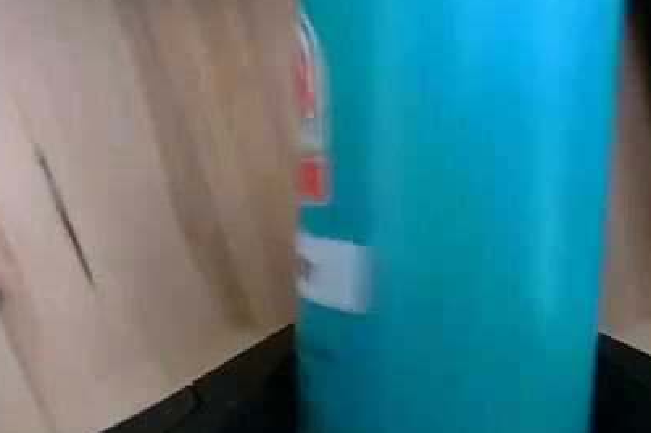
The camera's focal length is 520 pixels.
Q1. Check the distance from my fingertips to the teal bottle @ [458, 239].
(A) 3.9 inches (B) 1.9 inches
A1. B

